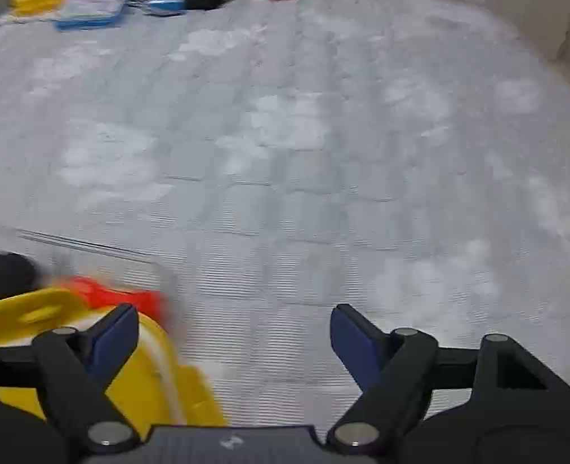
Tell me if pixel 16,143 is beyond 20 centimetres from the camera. yes
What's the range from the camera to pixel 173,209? In camera coordinates, pixel 173,209 has a depth of 43.3 centimetres.
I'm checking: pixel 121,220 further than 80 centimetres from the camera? no
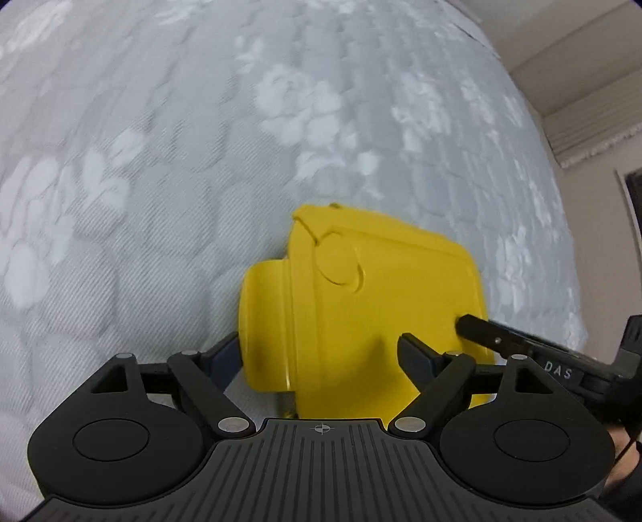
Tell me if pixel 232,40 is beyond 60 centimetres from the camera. no
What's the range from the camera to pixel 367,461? In camera coordinates, pixel 367,461 has a depth of 4.9 centimetres.
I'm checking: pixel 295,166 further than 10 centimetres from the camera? yes
